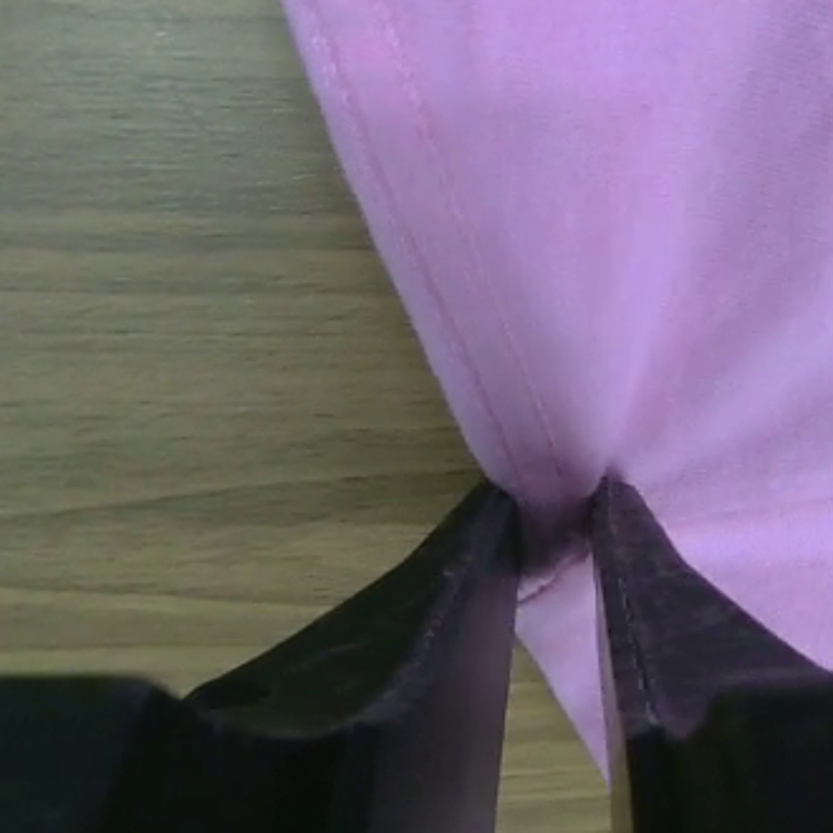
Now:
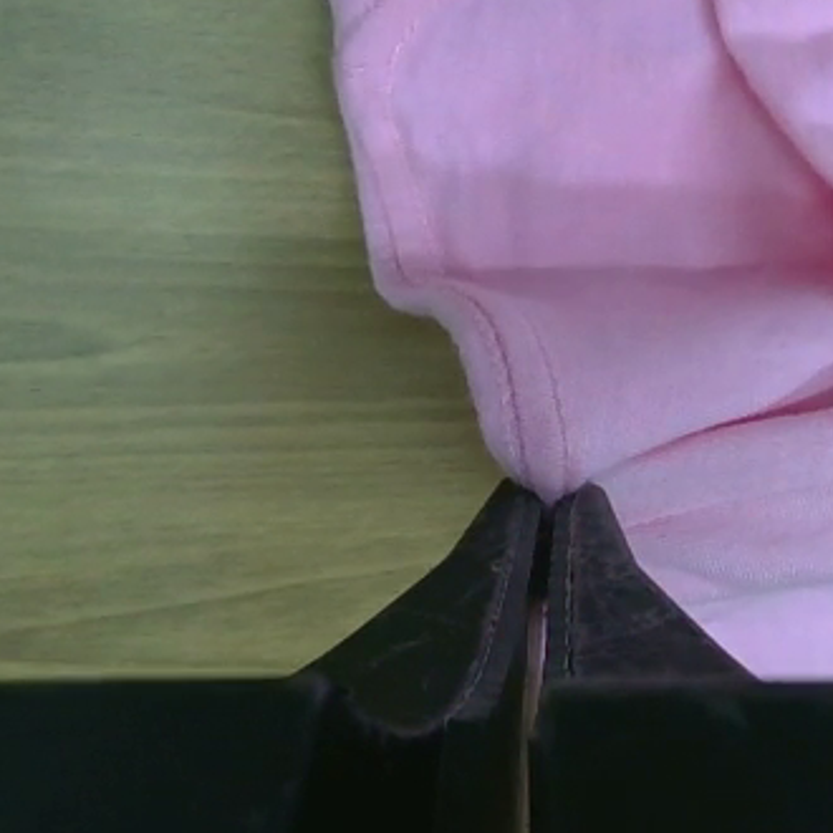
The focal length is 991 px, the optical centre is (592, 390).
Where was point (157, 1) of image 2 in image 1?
out of view
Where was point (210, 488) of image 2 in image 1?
[58, 346]
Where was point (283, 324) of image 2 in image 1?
[125, 74]
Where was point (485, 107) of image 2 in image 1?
out of view
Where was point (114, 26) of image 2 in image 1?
out of view
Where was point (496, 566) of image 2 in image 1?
on the gripper
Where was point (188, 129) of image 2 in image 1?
out of view
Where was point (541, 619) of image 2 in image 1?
on the gripper
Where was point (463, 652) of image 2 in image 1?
on the gripper
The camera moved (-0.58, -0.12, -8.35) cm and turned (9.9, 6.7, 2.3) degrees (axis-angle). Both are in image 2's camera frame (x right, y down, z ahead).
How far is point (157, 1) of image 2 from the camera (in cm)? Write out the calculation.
In image 1: out of view, so can't triangulate
Depth by eye ≈ 15.9 cm
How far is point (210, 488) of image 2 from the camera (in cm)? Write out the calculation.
In image 1: (58, 346)
Lens distortion: small
Without the rotation = (58, 346) rotated by (-9.9, -6.7, -2.3) degrees = (-107, 547)
Parallax in x = -107 - 210 = -317 px
Pixels from centre = -107 - 592 = -699 px
Depth = (focal length × move right - pixels from centre × move ahead) / parallax = (991 × (-0.58) - (-699) × (-8.35)) / (-317) = (-574.78 - 5836.65) / (-317) = -6411.43 / (-317) = 20.2 cm
